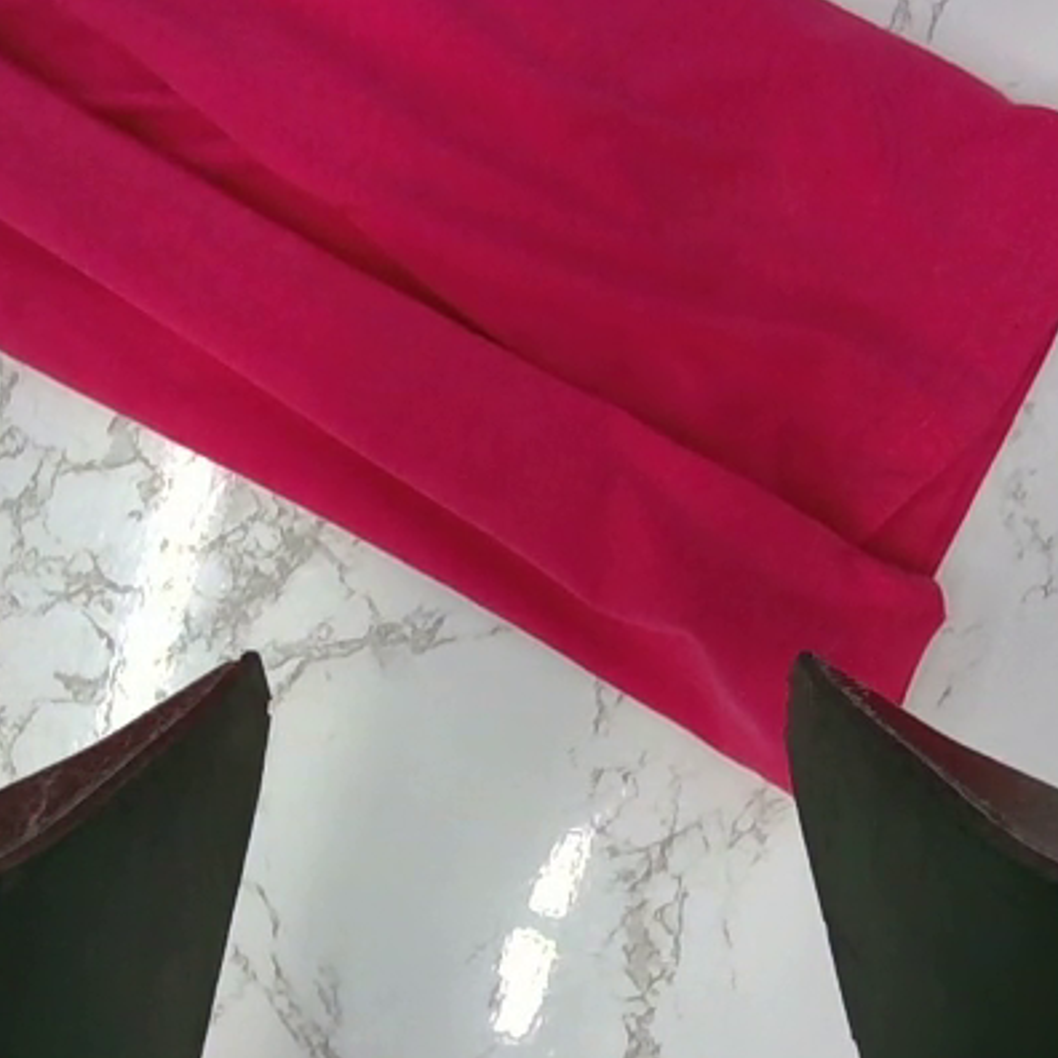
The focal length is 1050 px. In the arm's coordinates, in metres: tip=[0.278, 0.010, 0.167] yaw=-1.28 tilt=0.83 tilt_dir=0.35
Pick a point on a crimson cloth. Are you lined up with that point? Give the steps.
Crimson cloth: pixel (533, 236)
Where the gripper would land if it went straight down: (560, 600)
Gap right in the picture ≈ -0.007 m
Gap up in the picture ≈ 0.100 m
Picture right, in the arm's axes = (cos(yaw), sin(yaw)) = (cos(-1.28), sin(-1.28)) = (0.287, -0.958)
Picture up, in the arm's axes = (-sin(yaw), cos(yaw)) = (0.958, 0.287)
Move = gap right · picture right + gap up · picture up = -0.007 · (0.287, -0.958) + 0.100 · (0.958, 0.287) = (0.094, 0.035) m
Target = tip + move = (0.278, 0.010) + (0.094, 0.035) = (0.372, 0.045) m
Distance to move = √(0.094² + 0.035²) = 0.100 m
Lined up (within 0.02 m)? 0.100 ≥ 0.02, so no
